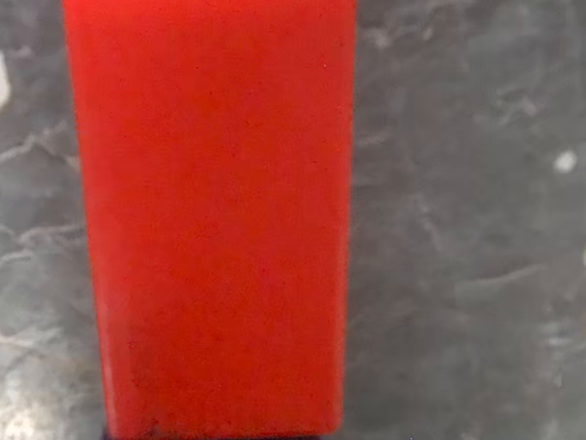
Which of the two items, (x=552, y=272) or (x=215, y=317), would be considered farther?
(x=552, y=272)

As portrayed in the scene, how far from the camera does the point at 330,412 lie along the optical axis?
70mm

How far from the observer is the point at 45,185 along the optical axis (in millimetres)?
75

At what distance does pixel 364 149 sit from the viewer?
0.080 m

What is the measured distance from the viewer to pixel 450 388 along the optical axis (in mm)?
90

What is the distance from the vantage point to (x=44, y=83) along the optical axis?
0.072 metres

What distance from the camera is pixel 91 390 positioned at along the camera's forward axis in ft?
0.270

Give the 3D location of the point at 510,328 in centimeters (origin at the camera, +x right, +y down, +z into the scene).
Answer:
(3.1, 1.5, 8.8)

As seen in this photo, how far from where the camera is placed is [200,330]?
0.066m

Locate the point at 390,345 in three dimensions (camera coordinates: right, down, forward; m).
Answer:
(0.014, 0.018, 0.087)

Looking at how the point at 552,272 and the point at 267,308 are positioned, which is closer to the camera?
the point at 267,308

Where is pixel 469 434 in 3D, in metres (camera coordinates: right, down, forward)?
(0.027, 0.032, 0.092)

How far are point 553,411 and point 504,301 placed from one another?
20mm

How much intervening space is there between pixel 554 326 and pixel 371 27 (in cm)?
4.9

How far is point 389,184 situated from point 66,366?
5.2 cm

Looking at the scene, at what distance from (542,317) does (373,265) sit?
0.026 metres

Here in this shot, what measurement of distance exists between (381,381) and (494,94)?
0.040 m

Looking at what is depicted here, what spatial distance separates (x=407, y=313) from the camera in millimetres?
86

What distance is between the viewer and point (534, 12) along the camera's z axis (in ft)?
0.258
